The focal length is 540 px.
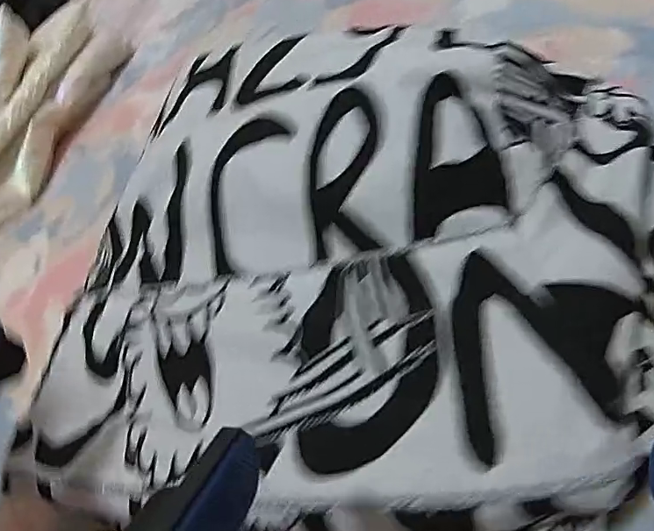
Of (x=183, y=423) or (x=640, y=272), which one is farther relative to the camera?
(x=183, y=423)

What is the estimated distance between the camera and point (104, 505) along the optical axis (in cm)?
22.7

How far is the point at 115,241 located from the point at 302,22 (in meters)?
0.30

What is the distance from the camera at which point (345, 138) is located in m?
0.26

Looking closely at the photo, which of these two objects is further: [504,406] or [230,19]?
[230,19]

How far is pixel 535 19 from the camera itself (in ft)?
1.14

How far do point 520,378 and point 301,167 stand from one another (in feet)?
0.50

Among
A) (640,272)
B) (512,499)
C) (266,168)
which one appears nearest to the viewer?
(512,499)

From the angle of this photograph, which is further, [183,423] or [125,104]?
[125,104]

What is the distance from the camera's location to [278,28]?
1.695 ft

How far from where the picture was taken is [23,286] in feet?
1.47

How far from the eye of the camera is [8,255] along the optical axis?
0.51 m

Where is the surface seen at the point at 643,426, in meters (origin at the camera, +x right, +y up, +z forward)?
(0.100, -0.053, 0.145)

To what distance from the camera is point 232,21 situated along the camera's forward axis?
1.934ft

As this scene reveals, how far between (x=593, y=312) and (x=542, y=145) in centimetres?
9.4

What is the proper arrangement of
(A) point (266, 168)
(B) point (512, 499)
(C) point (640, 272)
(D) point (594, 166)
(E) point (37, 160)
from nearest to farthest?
(B) point (512, 499), (C) point (640, 272), (D) point (594, 166), (A) point (266, 168), (E) point (37, 160)

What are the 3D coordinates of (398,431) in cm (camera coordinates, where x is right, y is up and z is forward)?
(2.3, -5.7, 17.8)

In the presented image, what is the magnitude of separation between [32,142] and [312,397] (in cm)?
53.6

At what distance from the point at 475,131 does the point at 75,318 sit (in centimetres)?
25.2

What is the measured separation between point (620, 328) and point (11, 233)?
1.969 feet

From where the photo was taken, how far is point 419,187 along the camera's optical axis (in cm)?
24.0

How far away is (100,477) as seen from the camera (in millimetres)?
234

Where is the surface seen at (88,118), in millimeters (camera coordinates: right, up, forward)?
(-313, 182, 622)
